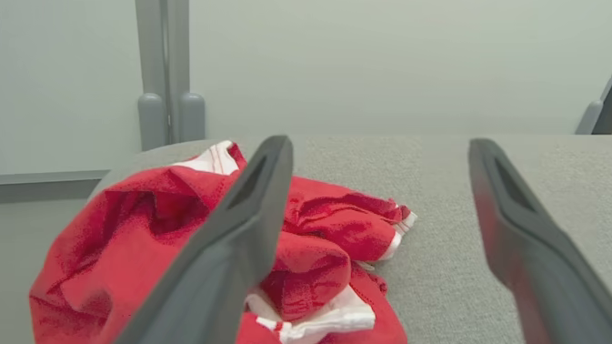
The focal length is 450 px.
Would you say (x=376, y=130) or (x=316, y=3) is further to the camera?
(x=376, y=130)

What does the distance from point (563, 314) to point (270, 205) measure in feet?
0.185

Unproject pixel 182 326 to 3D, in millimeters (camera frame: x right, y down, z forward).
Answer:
(-18, 22, 70)

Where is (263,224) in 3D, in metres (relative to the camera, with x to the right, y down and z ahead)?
(-0.008, 0.010, 0.091)

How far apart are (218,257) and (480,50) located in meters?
0.896

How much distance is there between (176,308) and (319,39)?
30.02 inches

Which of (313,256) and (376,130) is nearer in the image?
(313,256)

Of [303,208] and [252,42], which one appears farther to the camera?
[252,42]

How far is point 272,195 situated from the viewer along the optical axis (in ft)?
0.315

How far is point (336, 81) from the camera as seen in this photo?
0.849 m

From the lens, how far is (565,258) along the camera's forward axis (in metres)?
0.071

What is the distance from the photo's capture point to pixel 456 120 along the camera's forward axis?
3.164 feet

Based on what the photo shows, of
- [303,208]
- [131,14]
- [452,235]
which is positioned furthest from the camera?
[131,14]

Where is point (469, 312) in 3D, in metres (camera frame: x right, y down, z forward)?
(0.122, 0.106, 0.335)

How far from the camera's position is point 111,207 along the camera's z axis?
0.871 feet

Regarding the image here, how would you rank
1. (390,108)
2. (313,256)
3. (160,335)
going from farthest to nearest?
(390,108)
(313,256)
(160,335)

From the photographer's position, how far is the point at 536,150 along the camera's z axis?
527 mm

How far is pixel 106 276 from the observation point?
23.5 cm

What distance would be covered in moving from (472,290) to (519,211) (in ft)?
0.974

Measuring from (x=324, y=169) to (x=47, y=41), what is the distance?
529 mm

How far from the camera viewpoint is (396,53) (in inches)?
32.67

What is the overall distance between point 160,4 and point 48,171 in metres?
0.386

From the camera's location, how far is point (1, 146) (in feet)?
2.678
